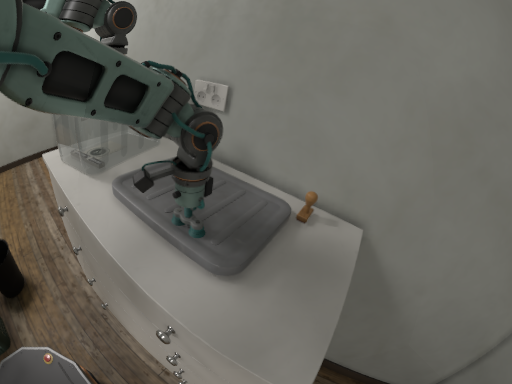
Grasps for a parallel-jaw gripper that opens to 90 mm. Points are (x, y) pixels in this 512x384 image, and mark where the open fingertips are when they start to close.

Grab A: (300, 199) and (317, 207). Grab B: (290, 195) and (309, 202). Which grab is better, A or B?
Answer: A

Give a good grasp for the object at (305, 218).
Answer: [[300, 198], [318, 207]]

